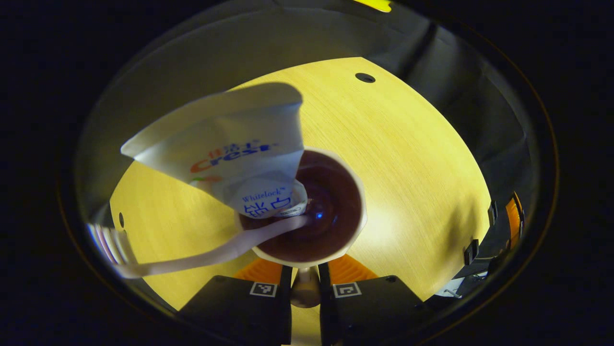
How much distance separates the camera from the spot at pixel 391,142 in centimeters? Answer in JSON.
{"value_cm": 24.7}
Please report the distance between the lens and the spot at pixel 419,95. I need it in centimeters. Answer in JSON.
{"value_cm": 29.6}
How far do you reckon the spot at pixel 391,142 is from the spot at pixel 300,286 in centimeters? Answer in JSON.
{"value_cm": 27.9}
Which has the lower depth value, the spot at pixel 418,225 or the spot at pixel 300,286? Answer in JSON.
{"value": "spot at pixel 300,286"}
